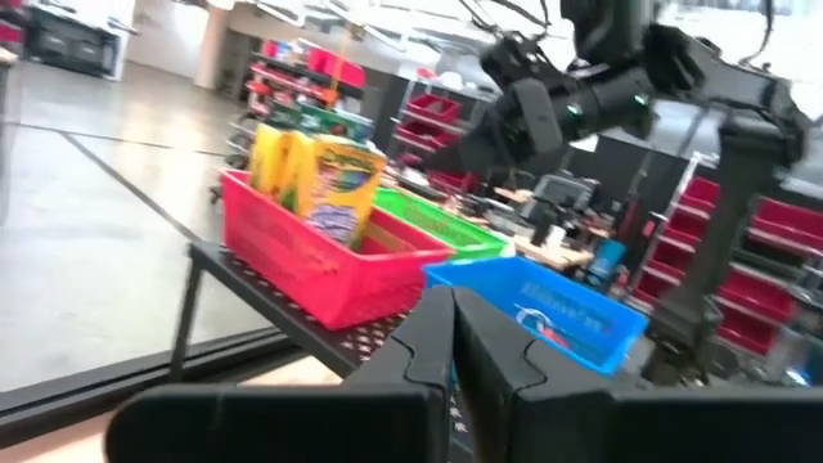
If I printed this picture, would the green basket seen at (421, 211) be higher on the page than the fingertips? Yes.
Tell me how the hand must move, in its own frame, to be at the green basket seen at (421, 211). The gripper should go 0.5 cm left, 7.9 cm down and 35.1 cm forward.
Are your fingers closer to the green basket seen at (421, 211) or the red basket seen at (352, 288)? The red basket is closer.
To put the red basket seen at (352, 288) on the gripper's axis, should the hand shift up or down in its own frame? To aim directly at the red basket seen at (352, 288), the end effector must shift, in its own frame, down.
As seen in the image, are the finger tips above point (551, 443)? Yes.
